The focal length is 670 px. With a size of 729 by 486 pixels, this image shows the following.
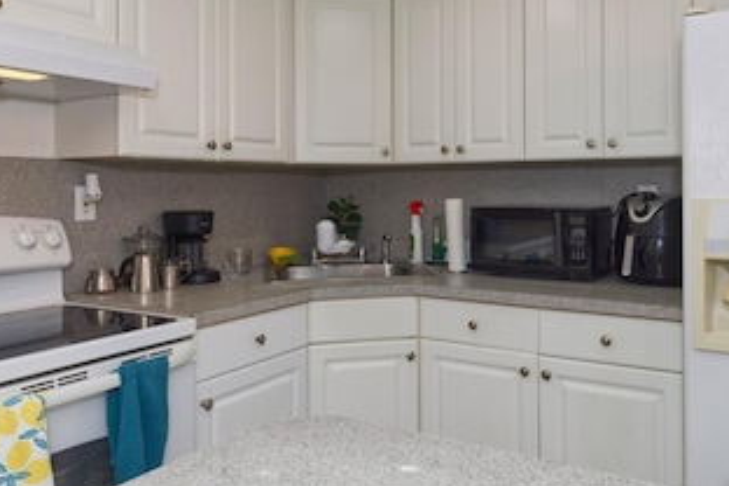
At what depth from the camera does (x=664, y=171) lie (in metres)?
2.51

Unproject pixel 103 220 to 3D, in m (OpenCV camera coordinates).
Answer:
(-0.90, -0.09, 2.40)

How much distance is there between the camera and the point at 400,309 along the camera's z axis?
2.43 m

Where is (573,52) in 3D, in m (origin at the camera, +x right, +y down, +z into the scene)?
(0.77, -0.70, 2.36)

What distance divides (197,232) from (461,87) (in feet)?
3.81

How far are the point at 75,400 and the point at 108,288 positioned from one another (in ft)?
2.45

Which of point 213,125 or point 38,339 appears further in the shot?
point 213,125

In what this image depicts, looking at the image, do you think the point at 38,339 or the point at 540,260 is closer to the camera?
the point at 38,339

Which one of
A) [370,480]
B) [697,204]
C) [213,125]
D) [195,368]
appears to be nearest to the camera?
[370,480]

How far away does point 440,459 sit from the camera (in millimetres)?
924

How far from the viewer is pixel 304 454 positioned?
952mm

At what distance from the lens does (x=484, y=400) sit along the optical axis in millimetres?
2320

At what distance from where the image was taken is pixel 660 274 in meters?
2.26

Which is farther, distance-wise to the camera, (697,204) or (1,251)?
(1,251)

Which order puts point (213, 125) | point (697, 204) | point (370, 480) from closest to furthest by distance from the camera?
point (370, 480) → point (697, 204) → point (213, 125)

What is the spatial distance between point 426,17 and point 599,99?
0.81 metres

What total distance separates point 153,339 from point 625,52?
1779mm

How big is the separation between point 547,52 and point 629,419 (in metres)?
1.31

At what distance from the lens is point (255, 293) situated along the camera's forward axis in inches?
91.1

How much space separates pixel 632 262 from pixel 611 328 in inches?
14.4

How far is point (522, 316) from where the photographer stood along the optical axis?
222cm

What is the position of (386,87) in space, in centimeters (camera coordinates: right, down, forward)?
(10, -67, 280)

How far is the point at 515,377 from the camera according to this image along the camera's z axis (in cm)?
225
